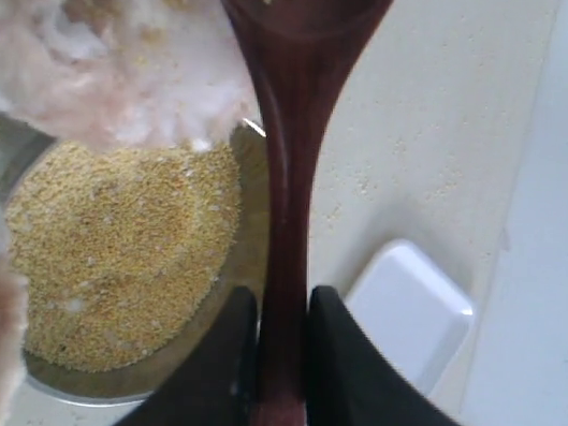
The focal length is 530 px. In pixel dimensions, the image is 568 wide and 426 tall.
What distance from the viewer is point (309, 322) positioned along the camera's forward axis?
0.104 m

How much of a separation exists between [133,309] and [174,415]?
188 millimetres

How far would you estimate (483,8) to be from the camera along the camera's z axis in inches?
15.32

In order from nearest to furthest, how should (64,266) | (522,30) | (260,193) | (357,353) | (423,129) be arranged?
1. (357,353)
2. (64,266)
3. (260,193)
4. (423,129)
5. (522,30)

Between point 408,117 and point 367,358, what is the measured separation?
12.52 inches

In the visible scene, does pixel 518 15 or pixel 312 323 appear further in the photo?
pixel 518 15

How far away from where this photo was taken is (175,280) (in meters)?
0.260

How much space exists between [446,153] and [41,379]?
1.081 ft

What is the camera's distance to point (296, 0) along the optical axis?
0.311 ft

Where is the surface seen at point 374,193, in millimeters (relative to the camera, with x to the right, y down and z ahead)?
(66, -14, 389)

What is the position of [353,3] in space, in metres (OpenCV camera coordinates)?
(0.013, -0.039, 0.096)

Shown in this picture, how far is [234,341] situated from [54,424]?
0.833 feet

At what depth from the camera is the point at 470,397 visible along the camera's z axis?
0.600 metres

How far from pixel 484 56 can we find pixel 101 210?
0.321 metres

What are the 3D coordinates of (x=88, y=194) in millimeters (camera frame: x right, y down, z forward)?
(-81, -8, 220)

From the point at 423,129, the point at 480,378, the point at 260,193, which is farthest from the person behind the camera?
the point at 480,378

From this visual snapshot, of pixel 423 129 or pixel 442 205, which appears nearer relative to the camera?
pixel 423 129

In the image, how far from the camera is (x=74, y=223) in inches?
8.73

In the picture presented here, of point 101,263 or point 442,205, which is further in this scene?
point 442,205

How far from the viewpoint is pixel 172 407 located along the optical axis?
0.073 metres

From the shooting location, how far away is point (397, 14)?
33.9cm

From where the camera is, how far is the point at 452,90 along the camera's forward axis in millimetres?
401

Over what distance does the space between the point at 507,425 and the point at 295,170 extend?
0.568 metres
